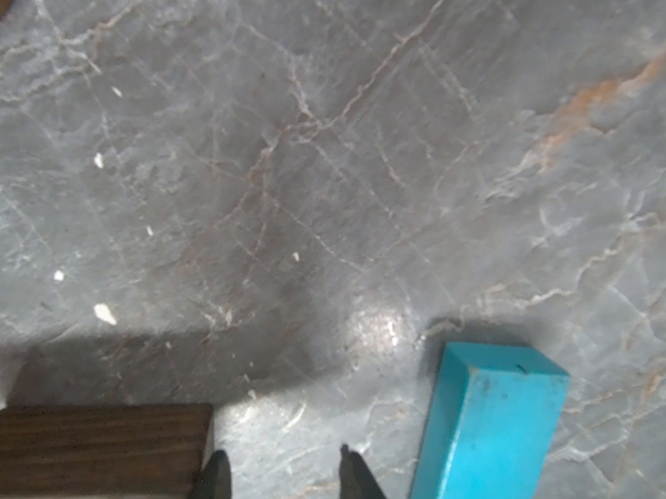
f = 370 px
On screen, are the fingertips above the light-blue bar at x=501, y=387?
No
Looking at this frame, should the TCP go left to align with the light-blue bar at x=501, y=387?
No
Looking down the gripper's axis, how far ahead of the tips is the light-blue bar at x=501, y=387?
1.2 centimeters
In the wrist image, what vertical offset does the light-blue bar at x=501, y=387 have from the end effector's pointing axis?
Up 1.4 centimeters
